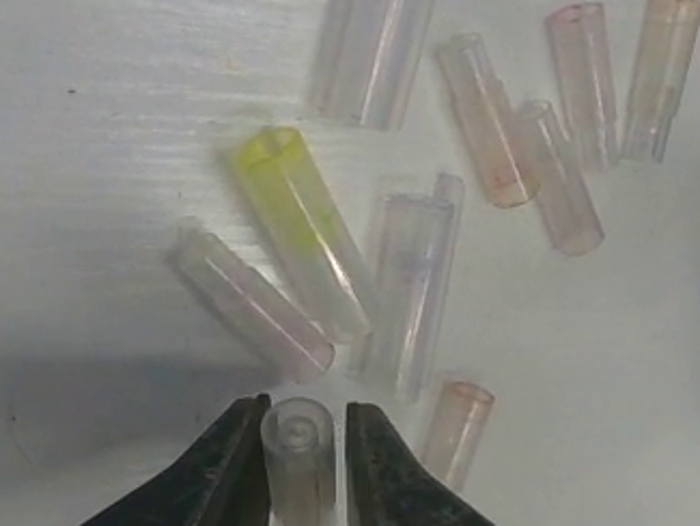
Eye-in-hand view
1. Tell me the distance between the camera and the spot at column 470, row 225.
A: 16.8 centimetres
B: 9.3 centimetres
A
2. Less than 10 centimetres between the lens and the spot at column 91, row 197?
A: No
B: Yes
A
3. Compare the depth of the spot at column 567, row 473 and the spot at column 561, row 192. Which is farther?
A: the spot at column 567, row 473
B: the spot at column 561, row 192
A
4. The spot at column 567, row 473 is how far from the spot at column 91, row 197?
A: 60.4 centimetres
B: 6.3 centimetres
C: 13.4 centimetres
D: 28.4 centimetres
C
5. What's the distance to the spot at column 526, row 361 from the camera position?
A: 18.6 centimetres
B: 8.8 centimetres
C: 39.5 centimetres
A
6. Quick one: depth of the spot at column 511, row 352?
A: 9.5 centimetres
B: 18.4 centimetres
B
